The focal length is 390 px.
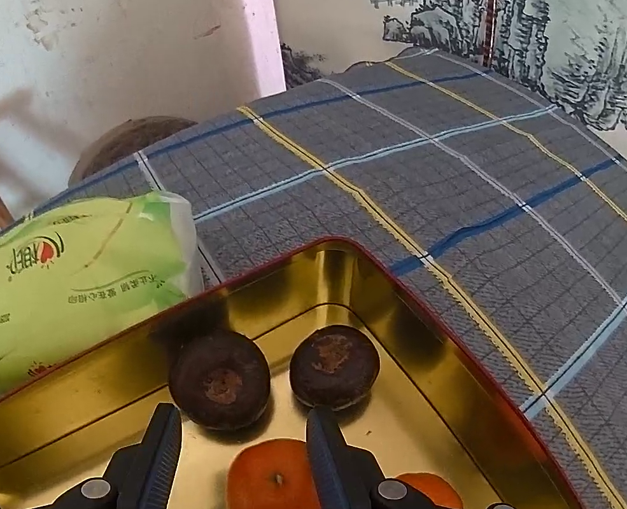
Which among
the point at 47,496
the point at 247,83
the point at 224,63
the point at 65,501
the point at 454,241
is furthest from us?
the point at 247,83

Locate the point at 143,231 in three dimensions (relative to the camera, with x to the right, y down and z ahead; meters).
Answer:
(-0.072, -0.011, 0.158)

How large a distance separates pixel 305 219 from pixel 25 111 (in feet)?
2.388

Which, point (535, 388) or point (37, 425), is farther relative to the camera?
point (535, 388)

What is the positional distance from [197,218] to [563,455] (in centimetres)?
25.4

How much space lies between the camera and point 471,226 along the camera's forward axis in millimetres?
244

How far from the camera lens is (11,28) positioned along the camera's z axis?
49.2 cm

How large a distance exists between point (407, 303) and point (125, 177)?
0.822 ft

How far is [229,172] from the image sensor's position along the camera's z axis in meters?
0.287

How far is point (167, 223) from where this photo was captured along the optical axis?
0.171 meters

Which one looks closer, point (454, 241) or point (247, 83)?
point (454, 241)

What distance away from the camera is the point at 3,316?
125mm

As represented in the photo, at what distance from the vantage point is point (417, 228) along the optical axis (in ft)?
0.794

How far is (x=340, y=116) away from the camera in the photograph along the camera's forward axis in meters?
0.348

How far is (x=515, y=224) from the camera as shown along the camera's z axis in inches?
9.74

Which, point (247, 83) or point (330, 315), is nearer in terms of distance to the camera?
point (330, 315)

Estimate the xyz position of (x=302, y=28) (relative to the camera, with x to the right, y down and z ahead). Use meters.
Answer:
(-0.001, -0.496, 0.758)

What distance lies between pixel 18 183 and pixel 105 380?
31.26 inches

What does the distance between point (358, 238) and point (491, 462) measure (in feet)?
0.480

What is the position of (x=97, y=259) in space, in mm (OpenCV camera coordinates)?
(-87, 0, 142)

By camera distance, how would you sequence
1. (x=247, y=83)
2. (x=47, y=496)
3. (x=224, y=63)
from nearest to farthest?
(x=47, y=496) → (x=224, y=63) → (x=247, y=83)

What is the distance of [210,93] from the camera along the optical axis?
0.886 meters

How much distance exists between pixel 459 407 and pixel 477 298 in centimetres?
8.2
